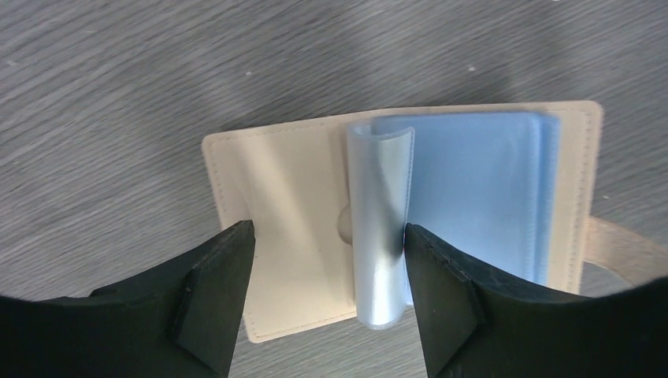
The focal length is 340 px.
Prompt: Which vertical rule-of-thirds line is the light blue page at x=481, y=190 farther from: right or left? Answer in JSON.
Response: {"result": "left"}

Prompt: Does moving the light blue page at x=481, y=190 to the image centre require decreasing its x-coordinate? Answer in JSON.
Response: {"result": "yes"}

